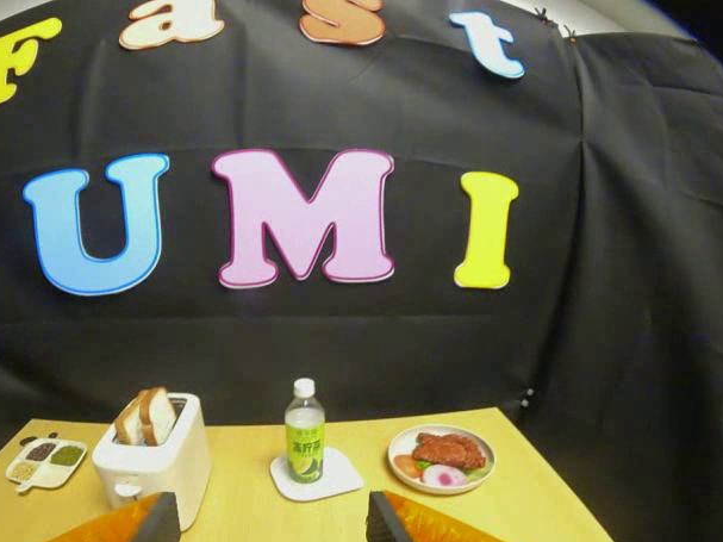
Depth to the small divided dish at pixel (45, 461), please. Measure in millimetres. 474 mm from the camera.
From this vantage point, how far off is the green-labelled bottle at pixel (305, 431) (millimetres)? Looks like 517 mm.
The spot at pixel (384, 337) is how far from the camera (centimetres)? The spot at pixel (384, 337) sits about 83.6 cm away.
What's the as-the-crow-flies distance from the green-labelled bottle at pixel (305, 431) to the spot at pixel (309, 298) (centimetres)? Estimated: 33.9 cm.
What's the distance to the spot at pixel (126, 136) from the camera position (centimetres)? The spot at pixel (126, 136) sits about 65.8 cm away.
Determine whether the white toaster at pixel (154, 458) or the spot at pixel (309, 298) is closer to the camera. The closer one is the white toaster at pixel (154, 458).
